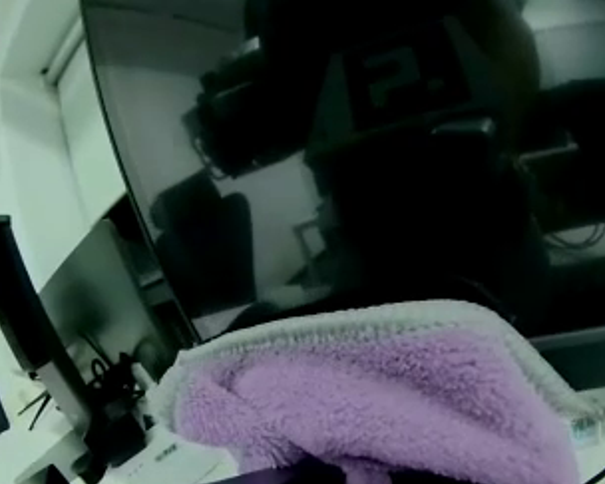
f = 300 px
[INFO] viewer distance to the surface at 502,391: 0.060 meters
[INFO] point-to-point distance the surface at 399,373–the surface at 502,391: 0.029 meters
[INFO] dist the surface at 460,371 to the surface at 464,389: 0.005 meters
